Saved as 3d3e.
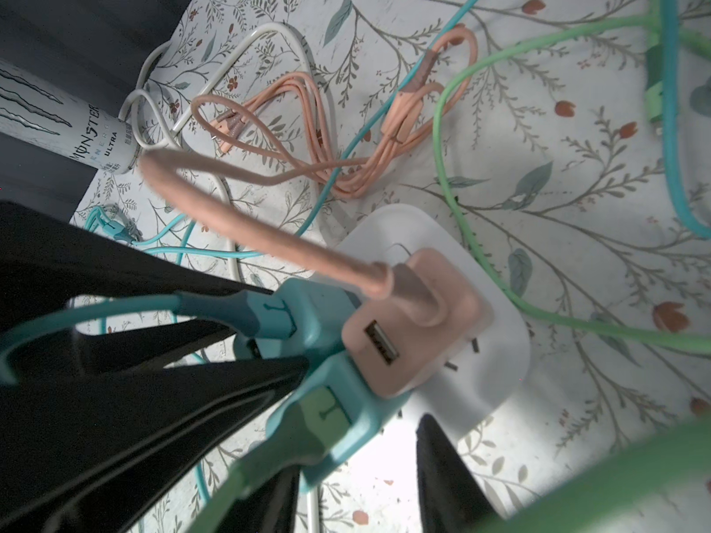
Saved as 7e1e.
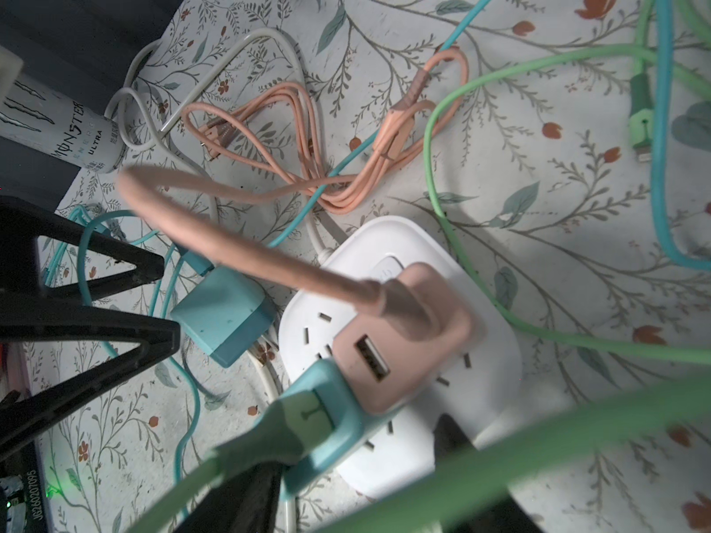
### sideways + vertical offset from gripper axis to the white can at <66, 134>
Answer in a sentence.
In its own frame, the gripper should go toward the white can at <66, 134> by 27.9 cm to the left and 5.9 cm up.

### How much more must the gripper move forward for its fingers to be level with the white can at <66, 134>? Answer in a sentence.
The white can at <66, 134> lies ahead of the gripper tips, along the gripper axis, by 24.8 cm.

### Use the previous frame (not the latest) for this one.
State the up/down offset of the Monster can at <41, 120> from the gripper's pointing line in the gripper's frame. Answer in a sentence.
In the gripper's own frame, the Monster can at <41, 120>'s up/down displacement from the approach line is 7.1 cm up.

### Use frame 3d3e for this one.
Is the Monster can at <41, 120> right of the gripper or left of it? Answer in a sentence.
Compared with the jaws, the Monster can at <41, 120> is off to the left.

